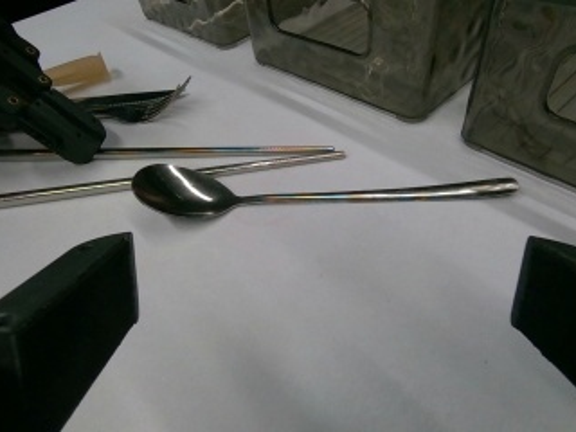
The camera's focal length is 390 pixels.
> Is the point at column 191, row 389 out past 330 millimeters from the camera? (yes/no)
No.
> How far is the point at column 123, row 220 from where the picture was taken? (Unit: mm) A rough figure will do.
204
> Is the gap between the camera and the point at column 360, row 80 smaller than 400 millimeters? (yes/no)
Yes.
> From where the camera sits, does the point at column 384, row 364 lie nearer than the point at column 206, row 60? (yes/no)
Yes.
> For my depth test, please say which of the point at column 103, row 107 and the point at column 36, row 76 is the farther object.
point at column 103, row 107
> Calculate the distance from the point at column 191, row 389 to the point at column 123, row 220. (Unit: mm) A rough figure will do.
102
